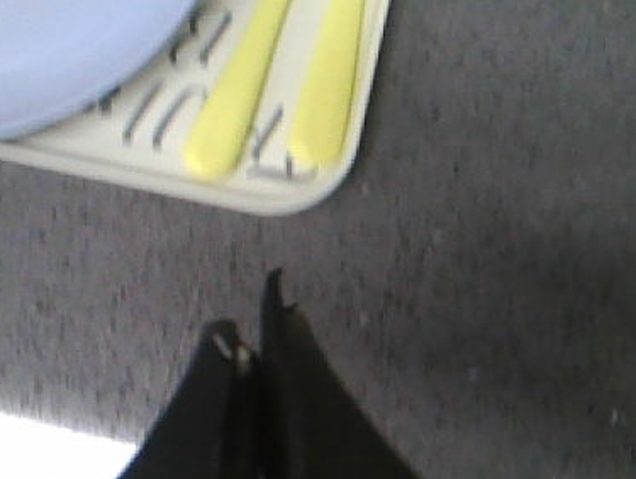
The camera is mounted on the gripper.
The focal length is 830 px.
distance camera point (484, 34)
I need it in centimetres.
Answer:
Roughly 34.1 cm.
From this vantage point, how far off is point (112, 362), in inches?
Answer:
Looks like 12.5 in.
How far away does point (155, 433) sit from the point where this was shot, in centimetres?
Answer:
It's roughly 8.6 cm from the lens.
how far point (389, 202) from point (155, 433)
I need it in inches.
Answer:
approx 9.9 in
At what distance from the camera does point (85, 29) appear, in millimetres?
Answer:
I'd say 329 mm.
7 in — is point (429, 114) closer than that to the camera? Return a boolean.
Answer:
False
